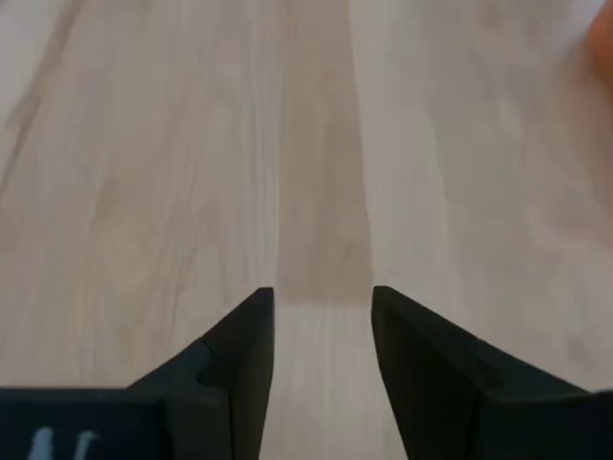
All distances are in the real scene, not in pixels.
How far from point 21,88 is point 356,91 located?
20.0 centimetres

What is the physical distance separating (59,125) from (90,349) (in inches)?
5.00

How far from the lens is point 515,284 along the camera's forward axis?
0.705 ft

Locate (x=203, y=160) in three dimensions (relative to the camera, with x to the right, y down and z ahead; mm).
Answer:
(-56, -38, 222)

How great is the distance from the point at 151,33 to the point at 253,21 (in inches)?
2.75

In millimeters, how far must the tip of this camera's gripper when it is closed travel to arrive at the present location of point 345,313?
87

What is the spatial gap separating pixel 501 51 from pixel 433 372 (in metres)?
0.31

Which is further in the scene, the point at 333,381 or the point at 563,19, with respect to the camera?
the point at 563,19

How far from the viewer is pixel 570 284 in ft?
0.72

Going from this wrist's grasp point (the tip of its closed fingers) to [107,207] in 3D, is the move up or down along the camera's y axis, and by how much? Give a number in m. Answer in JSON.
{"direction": "up", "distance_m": 0.030}

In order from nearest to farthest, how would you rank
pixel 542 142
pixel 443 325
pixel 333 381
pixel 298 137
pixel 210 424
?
pixel 210 424, pixel 443 325, pixel 333 381, pixel 298 137, pixel 542 142

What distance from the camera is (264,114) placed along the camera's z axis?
0.802 feet

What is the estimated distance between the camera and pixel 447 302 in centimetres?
20.4

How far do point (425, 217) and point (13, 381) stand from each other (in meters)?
0.20

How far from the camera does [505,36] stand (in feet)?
1.04

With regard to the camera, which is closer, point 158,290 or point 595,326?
point 158,290

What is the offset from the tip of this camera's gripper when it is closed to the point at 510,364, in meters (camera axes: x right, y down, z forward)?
(0.028, 0.002, -0.043)

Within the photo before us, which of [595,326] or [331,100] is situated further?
[331,100]

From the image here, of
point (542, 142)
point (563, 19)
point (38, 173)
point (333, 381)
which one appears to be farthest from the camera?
point (563, 19)

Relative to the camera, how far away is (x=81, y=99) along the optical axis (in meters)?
0.23

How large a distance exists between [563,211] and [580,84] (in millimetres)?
119

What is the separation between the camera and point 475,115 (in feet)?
0.89

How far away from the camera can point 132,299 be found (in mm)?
179

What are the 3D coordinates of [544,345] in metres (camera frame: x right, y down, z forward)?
(0.112, 0.055, 0.201)

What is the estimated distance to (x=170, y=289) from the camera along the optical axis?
18.4cm

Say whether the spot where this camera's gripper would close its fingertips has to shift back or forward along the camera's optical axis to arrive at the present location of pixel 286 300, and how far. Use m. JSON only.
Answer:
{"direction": "forward", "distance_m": 0.082}

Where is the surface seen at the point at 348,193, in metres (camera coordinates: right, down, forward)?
(0.022, -0.020, 0.226)
